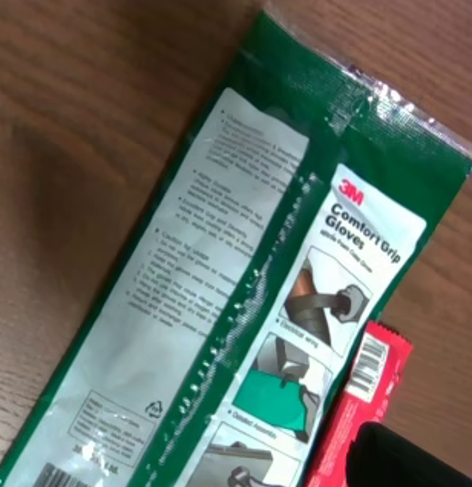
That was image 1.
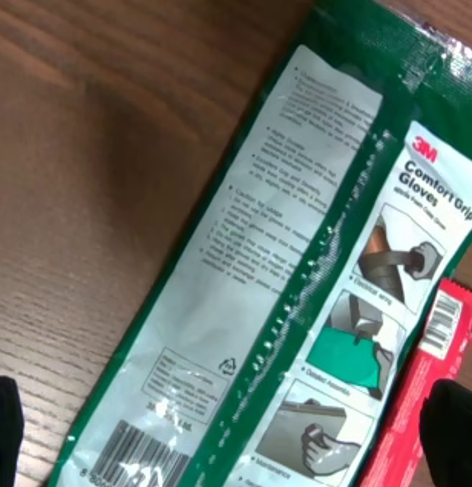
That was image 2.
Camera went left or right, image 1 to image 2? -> left
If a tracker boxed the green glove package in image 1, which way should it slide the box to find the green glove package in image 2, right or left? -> right
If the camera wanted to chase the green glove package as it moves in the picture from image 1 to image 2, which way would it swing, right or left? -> right
